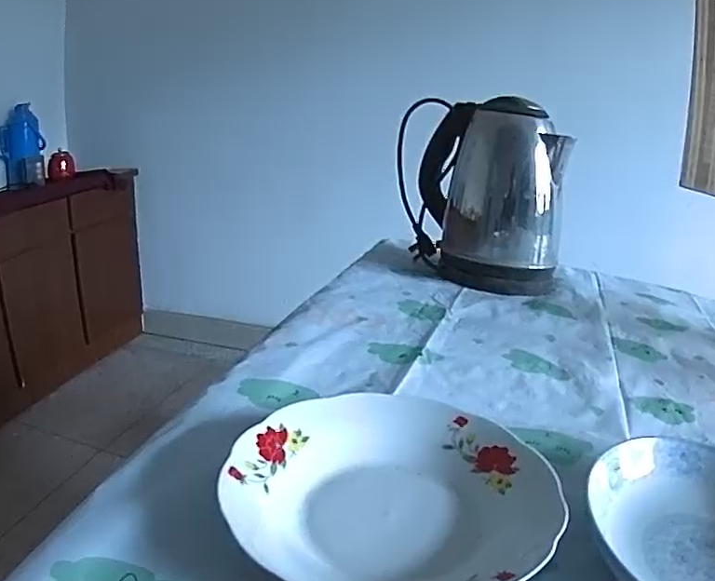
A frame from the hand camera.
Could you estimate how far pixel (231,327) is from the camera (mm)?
2370 millimetres

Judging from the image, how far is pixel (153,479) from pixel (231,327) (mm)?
2110 millimetres

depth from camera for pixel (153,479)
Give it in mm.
301 millimetres

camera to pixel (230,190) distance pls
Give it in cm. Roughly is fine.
222 centimetres

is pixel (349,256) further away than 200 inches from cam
no

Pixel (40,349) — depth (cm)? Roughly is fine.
189 centimetres

